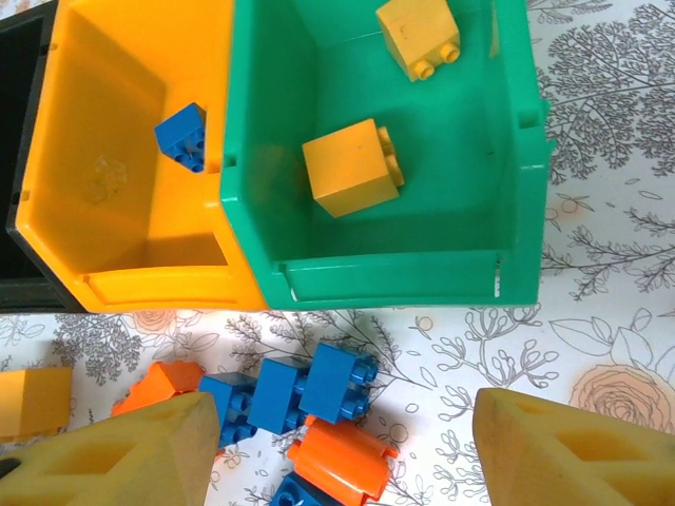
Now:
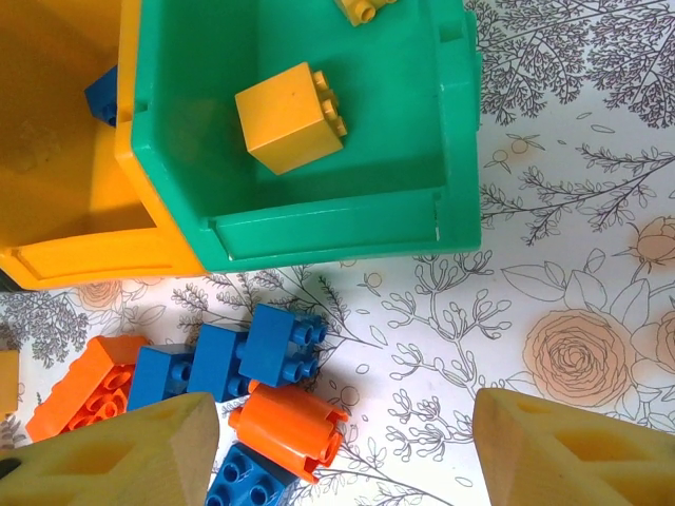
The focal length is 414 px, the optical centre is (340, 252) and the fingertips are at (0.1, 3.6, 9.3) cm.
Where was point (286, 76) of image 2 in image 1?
[353, 130]
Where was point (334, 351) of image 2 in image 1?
[385, 389]
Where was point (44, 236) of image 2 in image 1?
[111, 263]
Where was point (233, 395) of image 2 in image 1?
[290, 428]
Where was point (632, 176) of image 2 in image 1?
out of view
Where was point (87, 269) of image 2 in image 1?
[152, 298]
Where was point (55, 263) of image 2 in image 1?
[122, 290]
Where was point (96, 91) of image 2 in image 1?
[166, 130]
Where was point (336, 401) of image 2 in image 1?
[385, 437]
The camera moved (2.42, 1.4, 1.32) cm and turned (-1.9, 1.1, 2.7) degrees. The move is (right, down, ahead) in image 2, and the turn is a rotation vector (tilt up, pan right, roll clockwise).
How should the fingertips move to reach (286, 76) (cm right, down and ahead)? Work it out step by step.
Same point in image 1: (353, 130)
Lens distortion: small
With the camera's turn undone = (353, 130) rotated by (1.9, -1.1, -2.7) degrees = (339, 115)
Parallax in x = 339 - 286 = 53 px
Pixels from centre = 339 - 340 = -1 px
Depth = (focal length * move right - pixels from centre * move ahead) / parallax = (414 * 2.42 - (-1) * 1.32) / 53 = (1001.88 - (-1.32)) / 53 = 1003.2 / 53 = 18.9 cm
Right of the camera = (x - centre x) * depth / focal length = (286 - 340) * 18.9 / 414 = -2.5 cm
Down from the camera = (y - centre y) * depth / focal length = (76 - 252) * 18.9 / 414 = -8.0 cm
From the fingertips = (right, down, depth) - fingertips = (-2.5, -8.0, 18.9) - (0.1, 3.6, 9.3) = (-2.6, -11.6, 9.6) cm
Between the fingers? no
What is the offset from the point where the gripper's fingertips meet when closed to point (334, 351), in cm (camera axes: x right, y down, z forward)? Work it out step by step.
Same point in image 1: (385, 389)
Lens distortion: small
With the camera's turn undone = (385, 389) rotated by (1.9, -1.1, -2.7) degrees = (383, 372)
Parallax in x = 383 - 334 = 49 px
Pixels from centre = 383 - 340 = 43 px
Depth = (focal length * move right - pixels from centre * move ahead) / parallax = (414 * 2.42 - 43 * 1.32) / 49 = (1001.88 - 56.76) / 49 = 945.12 / 49 = 19.3 cm
Right of the camera = (x - centre x) * depth / focal length = (334 - 340) * 19.3 / 414 = -0.3 cm
Down from the camera = (y - centre y) * depth / focal length = (351 - 252) * 19.3 / 414 = 4.6 cm
From the fingertips = (right, down, depth) - fingertips = (-0.3, 4.6, 19.3) - (0.1, 3.6, 9.3) = (-0.4, 1.0, 10.0) cm
Between the fingers? no
